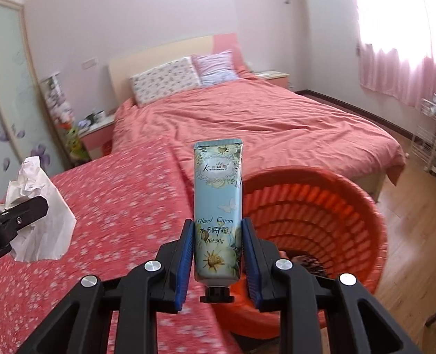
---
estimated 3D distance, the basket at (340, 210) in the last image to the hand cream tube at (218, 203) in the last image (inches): 11.9
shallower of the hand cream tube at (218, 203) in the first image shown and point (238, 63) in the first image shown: hand cream tube at (218, 203) in the first image shown
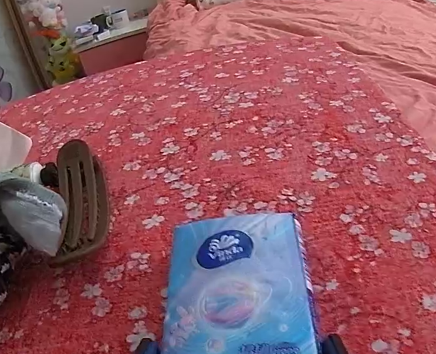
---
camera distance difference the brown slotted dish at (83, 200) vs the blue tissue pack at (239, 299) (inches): 2.6
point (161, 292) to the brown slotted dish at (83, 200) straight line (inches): 2.7
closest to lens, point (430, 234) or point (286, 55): point (430, 234)
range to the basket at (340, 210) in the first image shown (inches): 12.8
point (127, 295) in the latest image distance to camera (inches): 5.8
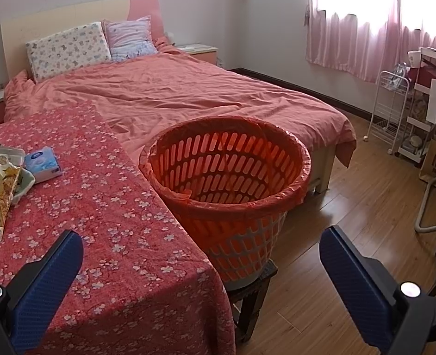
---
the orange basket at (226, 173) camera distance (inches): 23.8
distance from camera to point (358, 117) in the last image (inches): 90.3
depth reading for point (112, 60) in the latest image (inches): 79.5
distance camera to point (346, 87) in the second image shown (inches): 10.6
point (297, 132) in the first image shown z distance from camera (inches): 38.2
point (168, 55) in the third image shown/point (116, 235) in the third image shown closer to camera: point (116, 235) in the third image shown
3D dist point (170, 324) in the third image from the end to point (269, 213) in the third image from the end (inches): 11.4
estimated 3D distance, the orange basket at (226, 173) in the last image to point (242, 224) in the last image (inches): 10.1
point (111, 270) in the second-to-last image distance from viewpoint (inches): 6.3
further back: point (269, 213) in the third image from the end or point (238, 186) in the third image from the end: point (269, 213) in the third image from the end
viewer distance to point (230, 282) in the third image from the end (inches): 3.8
